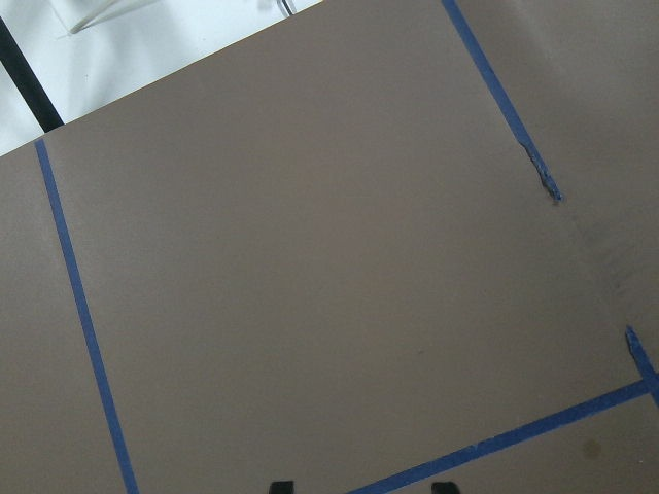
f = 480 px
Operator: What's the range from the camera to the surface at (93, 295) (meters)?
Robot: ~0.427 meters
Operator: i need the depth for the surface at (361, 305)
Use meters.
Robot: ~0.384 meters
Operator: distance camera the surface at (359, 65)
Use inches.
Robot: ~16.6 inches
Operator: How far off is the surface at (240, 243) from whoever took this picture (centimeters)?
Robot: ~41.2 centimeters
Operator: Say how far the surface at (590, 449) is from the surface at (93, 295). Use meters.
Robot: ~0.417 meters
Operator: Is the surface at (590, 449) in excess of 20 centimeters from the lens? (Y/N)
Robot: Y
